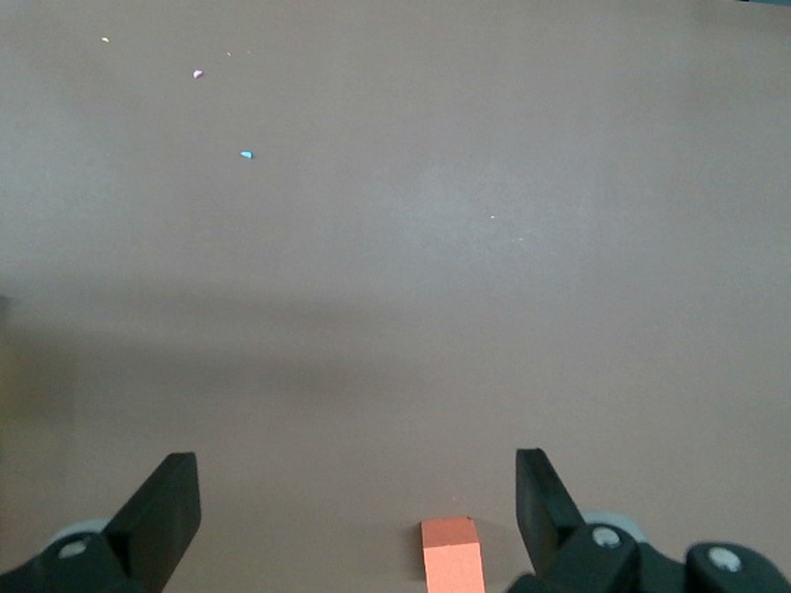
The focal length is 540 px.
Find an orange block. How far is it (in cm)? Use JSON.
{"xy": [454, 568], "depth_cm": 56.9}
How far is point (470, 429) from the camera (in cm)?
62.2
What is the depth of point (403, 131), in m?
0.613
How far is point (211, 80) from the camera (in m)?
0.609
